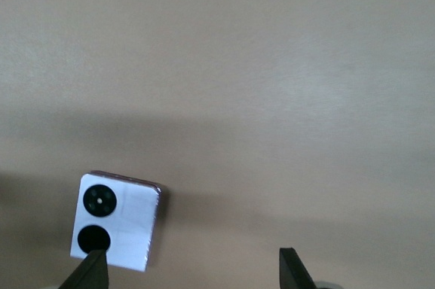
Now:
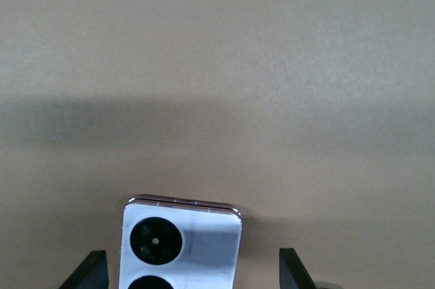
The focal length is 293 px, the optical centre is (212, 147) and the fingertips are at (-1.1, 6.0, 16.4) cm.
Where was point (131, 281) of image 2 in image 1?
[81, 227]
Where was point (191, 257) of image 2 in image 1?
[122, 214]
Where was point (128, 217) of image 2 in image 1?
[83, 183]
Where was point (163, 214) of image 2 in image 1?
[106, 183]
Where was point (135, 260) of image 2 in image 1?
[85, 213]
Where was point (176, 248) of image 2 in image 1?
[113, 207]
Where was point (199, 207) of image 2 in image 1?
[131, 181]
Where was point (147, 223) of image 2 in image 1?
[95, 188]
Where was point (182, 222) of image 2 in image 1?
[118, 189]
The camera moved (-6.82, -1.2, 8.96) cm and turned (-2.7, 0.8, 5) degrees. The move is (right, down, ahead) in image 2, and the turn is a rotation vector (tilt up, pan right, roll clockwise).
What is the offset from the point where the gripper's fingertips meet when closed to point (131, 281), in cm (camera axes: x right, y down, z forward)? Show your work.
Match in image 1: (81, 227)
Lens distortion: small
With the camera's turn undone = (81, 227) rotated by (2.7, -0.8, -5) degrees = (85, 224)
Disparity in y = 224 - 281 = -57 px
Pixels from centre = 224 - 147 = 77 px
Depth = (focal length · move down - pixels from centre · move ahead) / disparity = (293 · (-1.2) - 77 · 8.96) / (-57) = (-351.6 - 689.92) / (-57) = -1041.52 / (-57) = 18.3 cm
Right of the camera = (x - centre x) · depth / focal length = (131 - 212) · 18.3 / 293 = -5.1 cm
Down from the camera = (y - centre y) · depth / focal length = (281 - 147) · 18.3 / 293 = 8.4 cm
Offset = (right, down, depth) - fingertips = (-5.1, 8.4, 18.3) - (-1.1, 6.0, 16.4) = (-4.0, 2.4, 1.9) cm
Between the fingers? no
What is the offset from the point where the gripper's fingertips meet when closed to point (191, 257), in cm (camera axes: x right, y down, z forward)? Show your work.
Match in image 1: (122, 214)
Lens distortion: small
With the camera's turn undone = (122, 214) rotated by (2.7, -0.8, -5) degrees = (124, 208)
Disparity in x = 124 - 191 = -67 px
Pixels from centre = 124 - 212 = -88 px
Depth = (focal length · move right - pixels from centre · move ahead) / disparity = (293 · (-6.82) - (-88) · 8.96) / (-67) = (-1998.26 - (-788.48)) / (-67) = -1209.78 / (-67) = 18.1 cm
Right of the camera = (x - centre x) · depth / focal length = (191 - 212) · 18.1 / 293 = -1.3 cm
Down from the camera = (y - centre y) · depth / focal length = (257 - 147) · 18.1 / 293 = 6.8 cm
Offset = (right, down, depth) - fingertips = (-1.3, 6.8, 18.1) - (-1.1, 6.0, 16.4) = (-0.2, 0.8, 1.7) cm
Between the fingers? no
